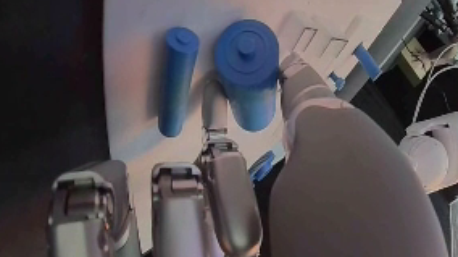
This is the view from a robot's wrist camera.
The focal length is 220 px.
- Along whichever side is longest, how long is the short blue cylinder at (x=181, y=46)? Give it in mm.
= 49
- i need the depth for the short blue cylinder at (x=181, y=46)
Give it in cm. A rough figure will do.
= 8
